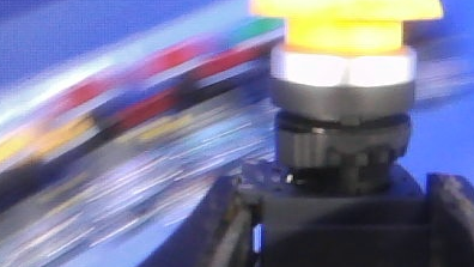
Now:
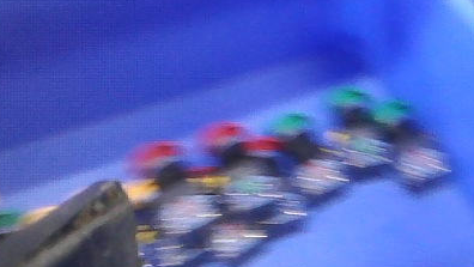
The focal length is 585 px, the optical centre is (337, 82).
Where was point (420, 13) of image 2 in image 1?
out of view
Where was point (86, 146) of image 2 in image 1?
out of view
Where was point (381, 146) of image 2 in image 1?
hidden
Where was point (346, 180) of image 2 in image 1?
hidden
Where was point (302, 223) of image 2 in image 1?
hidden
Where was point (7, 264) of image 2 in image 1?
on the gripper
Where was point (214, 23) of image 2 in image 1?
out of view
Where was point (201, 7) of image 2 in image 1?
out of view
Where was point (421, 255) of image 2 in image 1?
hidden
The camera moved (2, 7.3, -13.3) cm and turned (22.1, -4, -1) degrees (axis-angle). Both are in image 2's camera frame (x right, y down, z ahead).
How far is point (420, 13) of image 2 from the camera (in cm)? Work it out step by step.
In image 1: out of view, so can't triangulate
Depth: about 45.2 cm
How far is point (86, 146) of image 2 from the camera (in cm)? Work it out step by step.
In image 1: out of view, so can't triangulate
Depth: about 50.1 cm
